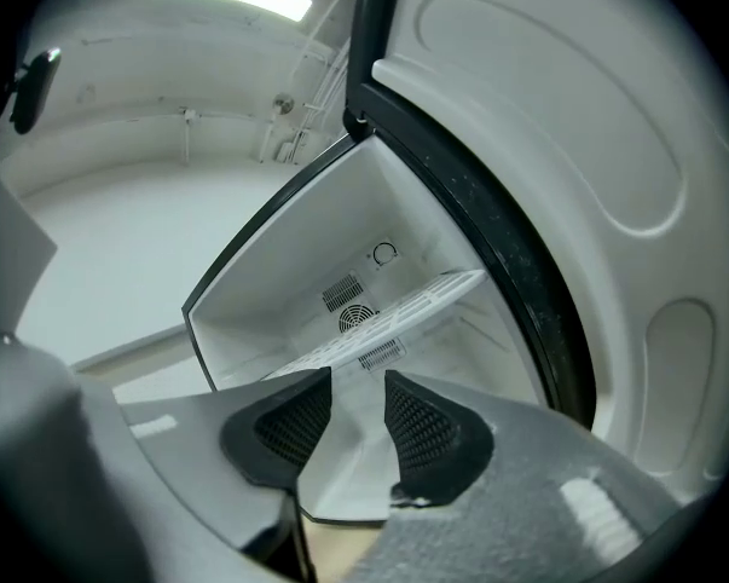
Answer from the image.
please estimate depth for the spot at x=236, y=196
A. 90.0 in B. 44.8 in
B
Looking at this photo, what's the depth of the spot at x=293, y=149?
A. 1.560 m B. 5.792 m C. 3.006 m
A
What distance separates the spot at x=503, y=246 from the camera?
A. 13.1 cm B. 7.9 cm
B
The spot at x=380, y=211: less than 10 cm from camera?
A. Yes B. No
B
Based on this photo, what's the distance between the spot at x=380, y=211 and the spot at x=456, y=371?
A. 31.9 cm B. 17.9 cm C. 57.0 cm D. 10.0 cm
A
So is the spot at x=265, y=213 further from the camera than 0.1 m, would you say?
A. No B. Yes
B
